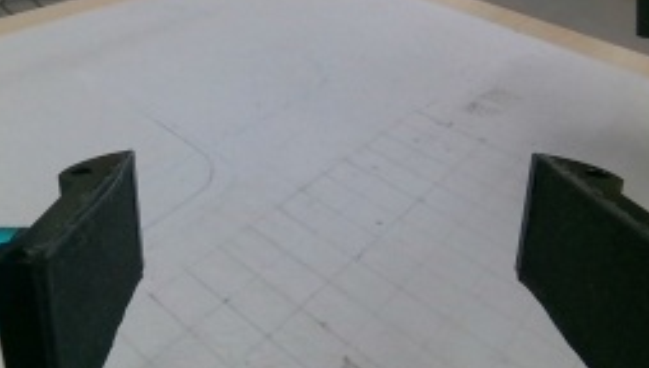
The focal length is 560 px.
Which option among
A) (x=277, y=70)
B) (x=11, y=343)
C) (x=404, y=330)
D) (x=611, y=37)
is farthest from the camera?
(x=611, y=37)

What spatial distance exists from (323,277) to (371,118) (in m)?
0.141

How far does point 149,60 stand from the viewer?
1.252 feet

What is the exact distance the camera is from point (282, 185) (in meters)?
0.294

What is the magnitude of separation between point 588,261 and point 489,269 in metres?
0.185

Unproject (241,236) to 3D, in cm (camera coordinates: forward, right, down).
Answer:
(26.1, -4.0, 2.5)

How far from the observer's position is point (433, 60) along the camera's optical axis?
44.1cm

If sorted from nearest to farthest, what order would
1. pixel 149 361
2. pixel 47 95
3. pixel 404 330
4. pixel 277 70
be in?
pixel 149 361 < pixel 404 330 < pixel 47 95 < pixel 277 70

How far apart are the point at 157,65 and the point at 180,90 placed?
39 mm

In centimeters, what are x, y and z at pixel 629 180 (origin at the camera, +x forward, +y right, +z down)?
(34.4, 18.0, -0.3)

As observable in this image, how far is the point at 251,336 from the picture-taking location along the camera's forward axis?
0.720 ft

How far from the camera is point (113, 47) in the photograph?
1.274ft

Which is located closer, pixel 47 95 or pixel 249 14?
pixel 47 95

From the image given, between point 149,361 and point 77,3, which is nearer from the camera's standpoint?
point 149,361

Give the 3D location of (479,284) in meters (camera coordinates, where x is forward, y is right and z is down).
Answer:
(0.259, 0.069, 0.045)

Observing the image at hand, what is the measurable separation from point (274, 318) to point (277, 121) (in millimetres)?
147

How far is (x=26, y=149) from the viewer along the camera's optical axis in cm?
28.7

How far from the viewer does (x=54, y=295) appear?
6.7cm

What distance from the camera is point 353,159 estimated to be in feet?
1.051

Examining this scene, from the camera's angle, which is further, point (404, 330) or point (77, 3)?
point (77, 3)

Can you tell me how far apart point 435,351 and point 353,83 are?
21.7cm

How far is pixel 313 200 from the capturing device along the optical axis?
0.943 ft

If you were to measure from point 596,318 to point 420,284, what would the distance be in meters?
0.169
